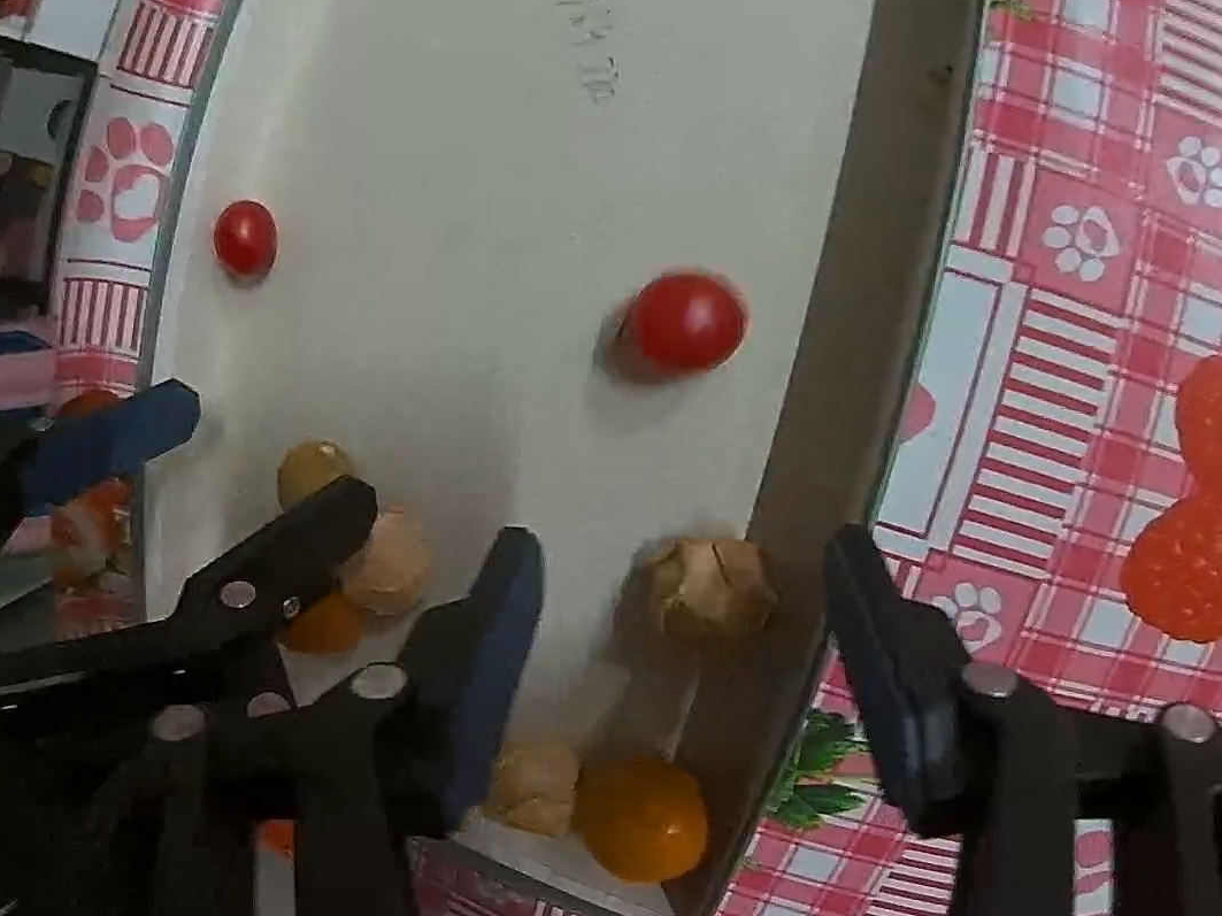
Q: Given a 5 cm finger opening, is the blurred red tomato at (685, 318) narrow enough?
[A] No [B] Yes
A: B
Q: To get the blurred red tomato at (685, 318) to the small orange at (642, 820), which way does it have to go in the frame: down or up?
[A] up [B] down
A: B
